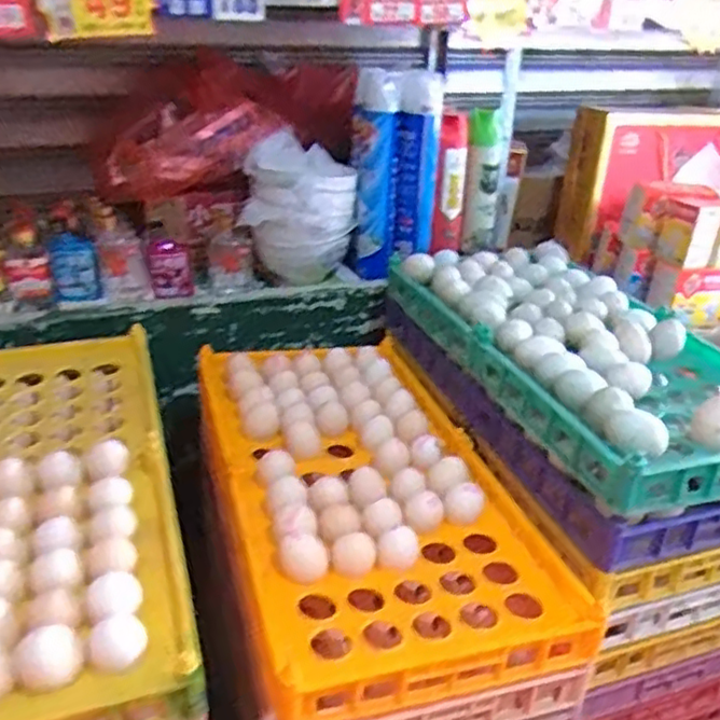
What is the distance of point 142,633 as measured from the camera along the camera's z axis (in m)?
0.517

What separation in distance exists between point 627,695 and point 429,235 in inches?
30.92

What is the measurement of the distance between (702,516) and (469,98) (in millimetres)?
1000

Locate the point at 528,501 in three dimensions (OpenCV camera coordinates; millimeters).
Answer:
(192, 161, 785)

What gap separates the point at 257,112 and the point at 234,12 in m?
0.189

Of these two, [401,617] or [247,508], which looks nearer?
[401,617]

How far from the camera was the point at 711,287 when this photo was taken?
1.132 metres

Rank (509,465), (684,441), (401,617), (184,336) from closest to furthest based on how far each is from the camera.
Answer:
(401,617), (684,441), (509,465), (184,336)

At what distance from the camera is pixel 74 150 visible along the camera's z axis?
136.7 cm

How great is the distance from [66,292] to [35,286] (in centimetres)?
4.5

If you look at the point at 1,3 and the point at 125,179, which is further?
the point at 125,179

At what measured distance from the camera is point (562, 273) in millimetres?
1038

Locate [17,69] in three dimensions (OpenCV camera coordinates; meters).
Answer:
(-0.597, -0.505, 1.259)

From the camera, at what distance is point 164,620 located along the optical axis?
0.540 m

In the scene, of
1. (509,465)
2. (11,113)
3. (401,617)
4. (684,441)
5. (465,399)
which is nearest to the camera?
(401,617)

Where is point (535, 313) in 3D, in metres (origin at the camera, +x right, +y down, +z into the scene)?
(0.223, -0.059, 0.891)

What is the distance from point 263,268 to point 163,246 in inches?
7.14

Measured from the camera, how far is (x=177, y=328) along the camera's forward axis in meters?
1.085

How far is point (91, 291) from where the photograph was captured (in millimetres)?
1121

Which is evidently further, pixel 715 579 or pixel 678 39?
pixel 678 39

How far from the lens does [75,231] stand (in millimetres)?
1152

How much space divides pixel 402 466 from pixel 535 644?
9.91 inches

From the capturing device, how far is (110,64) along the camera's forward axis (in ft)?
4.275
